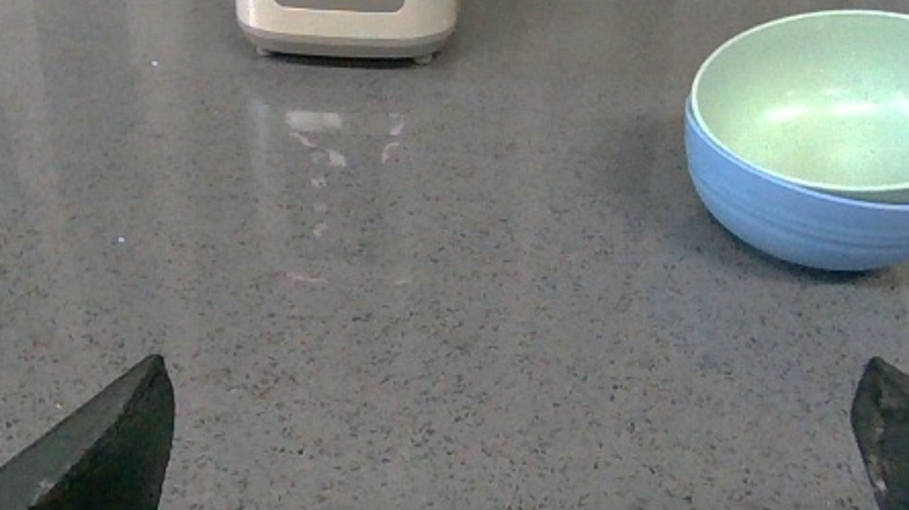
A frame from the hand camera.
Give the lateral move that would center the gripper on the blue bowl seen at (809, 228).
A. right: 149 millimeters B. left: 149 millimeters
A. right: 149 millimeters
Give the lateral move that would center the gripper on the green bowl seen at (860, 105).
A. right: 211 millimeters B. left: 211 millimeters
A. right: 211 millimeters
Tell me how far into the scene the green bowl seen at (860, 105) sits, measured from the camera.
A. 414 millimeters B. 752 millimeters
A. 414 millimeters
Give me the depth of the blue bowl seen at (809, 228).
A. 338 millimeters B. 39 millimeters C. 81 millimeters D. 165 millimeters
A. 338 millimeters
